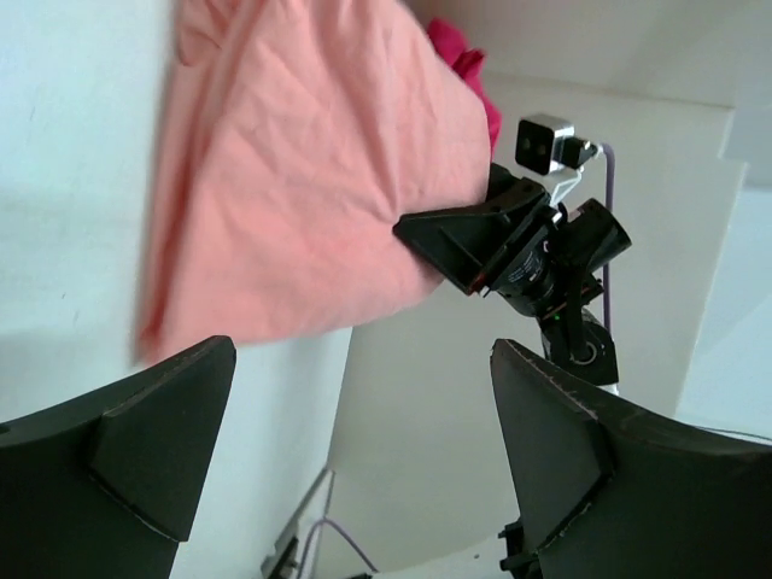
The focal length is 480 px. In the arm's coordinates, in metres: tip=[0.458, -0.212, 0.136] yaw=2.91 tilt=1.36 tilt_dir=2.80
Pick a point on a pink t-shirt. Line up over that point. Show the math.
Pink t-shirt: at (314, 181)
Going straight down, the gripper lands at: (30, 282)
Offset right in the picture ≈ 0.121 m
Offset up in the picture ≈ -0.054 m (as if seen from straight overhead; perspective puts the point's pixel above the landing spot)
Picture right, in the arm's axes = (cos(yaw), sin(yaw)) = (cos(2.91), sin(2.91)) = (-0.973, 0.230)
Picture up, in the arm's axes = (-sin(yaw), cos(yaw)) = (-0.230, -0.973)
Move = offset right × picture right + offset up × picture up = 0.121 × (-0.973, 0.230) + (-0.054) × (-0.230, -0.973) = (-0.105, 0.080) m
Goal = tip + move = (0.458, -0.212) + (-0.105, 0.080) = (0.353, -0.132) m
Length of the move = √((-0.105)² + 0.080²) = 0.132 m
Already lined up (within 0.02 m)? 0.132 ≥ 0.02, so no
